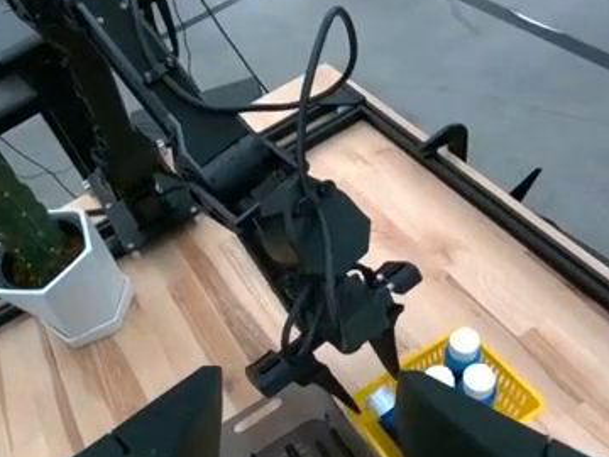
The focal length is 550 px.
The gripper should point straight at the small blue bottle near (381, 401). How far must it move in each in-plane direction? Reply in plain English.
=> Shift it 10.8 centimeters right and 22.8 centimeters down.
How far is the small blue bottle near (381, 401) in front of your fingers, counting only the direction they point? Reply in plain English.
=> Roughly 36.9 centimeters.
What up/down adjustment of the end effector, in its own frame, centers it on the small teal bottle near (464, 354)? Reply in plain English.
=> The gripper should go 17.1 centimeters down.
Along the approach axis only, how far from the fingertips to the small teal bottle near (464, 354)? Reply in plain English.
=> 35.7 centimeters more.
